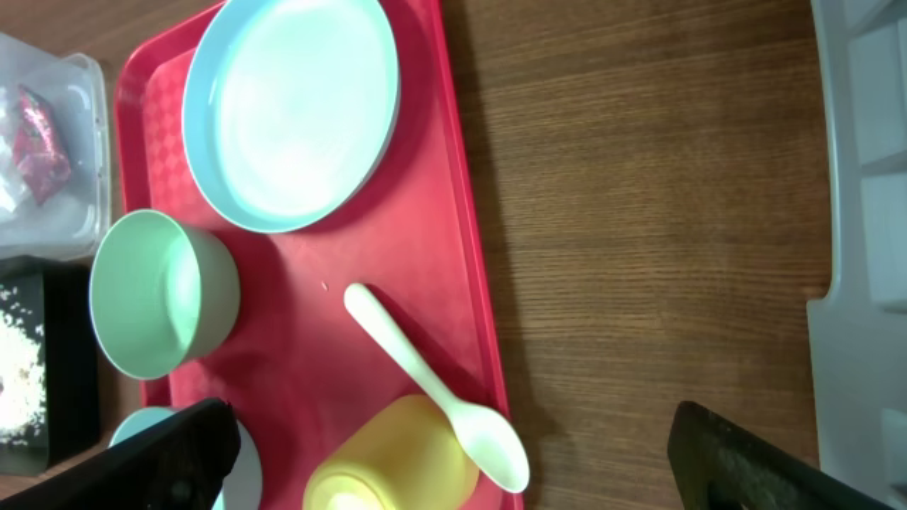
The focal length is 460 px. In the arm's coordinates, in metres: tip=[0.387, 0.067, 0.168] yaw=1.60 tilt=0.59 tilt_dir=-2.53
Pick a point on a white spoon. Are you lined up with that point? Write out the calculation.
White spoon: pixel (486, 434)
Where the gripper would land: (557, 332)
Offset right in the image ≈ -0.036 m
Offset up in the image ≈ -0.056 m
Image right, in the arm's axes = (cos(yaw), sin(yaw)) = (cos(1.60), sin(1.60)) = (-0.029, 1.000)
Image up, in the arm's axes = (-sin(yaw), cos(yaw)) = (-1.000, -0.029)
Move = offset right × image right + offset up × image up = -0.036 × (-0.029, 1.000) + (-0.056) × (-1.000, -0.029) = (0.057, -0.034) m
New position = tip + move = (0.387, 0.067) + (0.057, -0.034) = (0.444, 0.033) m
Length of the move = √(0.057² + (-0.034)²) = 0.066 m
Lined up (within 0.02 m)? 0.066 ≥ 0.02, so no
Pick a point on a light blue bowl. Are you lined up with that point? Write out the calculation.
Light blue bowl: pixel (291, 101)
Where the gripper would land: (557, 332)
Offset right in the image ≈ -0.188 m
Offset up in the image ≈ 0.157 m
Image right, in the arm's axes = (cos(yaw), sin(yaw)) = (cos(1.60), sin(1.60)) = (-0.029, 1.000)
Image up, in the arm's axes = (-sin(yaw), cos(yaw)) = (-1.000, -0.029)
Move = offset right × image right + offset up × image up = -0.188 × (-0.029, 1.000) + 0.157 × (-1.000, -0.029) = (-0.152, -0.193) m
New position = tip + move = (0.387, 0.067) + (-0.152, -0.193) = (0.235, -0.126) m
Length of the move = √((-0.152)² + (-0.193)²) = 0.246 m
Lined up (within 0.02 m)? 0.246 ≥ 0.02, so no
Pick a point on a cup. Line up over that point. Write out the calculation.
Cup: pixel (165, 276)
Where the gripper would land: (557, 332)
Offset right in the image ≈ -0.310 m
Offset up in the image ≈ 0.029 m
Image right, in the arm's axes = (cos(yaw), sin(yaw)) = (cos(1.60), sin(1.60)) = (-0.029, 1.000)
Image up, in the arm's axes = (-sin(yaw), cos(yaw)) = (-1.000, -0.029)
Move = offset right × image right + offset up × image up = -0.310 × (-0.029, 1.000) + 0.029 × (-1.000, -0.029) = (-0.020, -0.311) m
New position = tip + move = (0.387, 0.067) + (-0.020, -0.311) = (0.367, -0.244) m
Length of the move = √((-0.020)² + (-0.311)²) = 0.312 m
Lined up before moving (within 0.02 m)? 0.312 ≥ 0.02, so no
